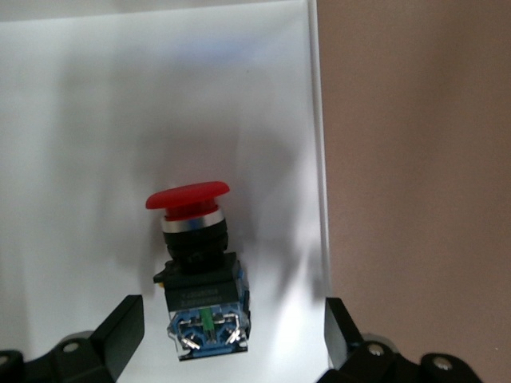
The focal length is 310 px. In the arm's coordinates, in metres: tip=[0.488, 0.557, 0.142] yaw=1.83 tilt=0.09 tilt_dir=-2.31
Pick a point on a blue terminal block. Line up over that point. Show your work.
Blue terminal block: at (203, 281)
Going straight down, the gripper lands at: (237, 305)
Gap right in the image ≈ -0.014 m
Gap up in the image ≈ 0.019 m
Image right, in the arm's axes = (cos(yaw), sin(yaw)) = (cos(1.83), sin(1.83)) = (-0.256, 0.967)
Image up, in the arm's axes = (-sin(yaw), cos(yaw)) = (-0.967, -0.256)
Move = gap right * image right + gap up * image up = -0.014 * (-0.256, 0.967) + 0.019 * (-0.967, -0.256) = (-0.015, -0.018) m
Target = tip + move = (0.488, 0.557) + (-0.015, -0.018) = (0.473, 0.539) m
Length of the move = sqrt((-0.015)^2 + (-0.018)^2) = 0.023 m
Lined up before the move (within 0.02 m)? 0.023 >= 0.02, so no
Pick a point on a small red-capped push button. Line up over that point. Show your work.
Small red-capped push button: at (187, 203)
Going straight down, the gripper lands at: (237, 305)
Gap right in the image ≈ -0.020 m
Gap up in the image ≈ 0.056 m
Image right, in the arm's axes = (cos(yaw), sin(yaw)) = (cos(1.83), sin(1.83)) = (-0.256, 0.967)
Image up, in the arm's axes = (-sin(yaw), cos(yaw)) = (-0.967, -0.256)
Move = gap right * image right + gap up * image up = -0.020 * (-0.256, 0.967) + 0.056 * (-0.967, -0.256) = (-0.049, -0.034) m
Target = tip + move = (0.488, 0.557) + (-0.049, -0.034) = (0.439, 0.523) m
Length of the move = sqrt((-0.049)^2 + (-0.034)^2) = 0.060 m
Lined up before the move (within 0.02 m)? 0.060 >= 0.02, so no
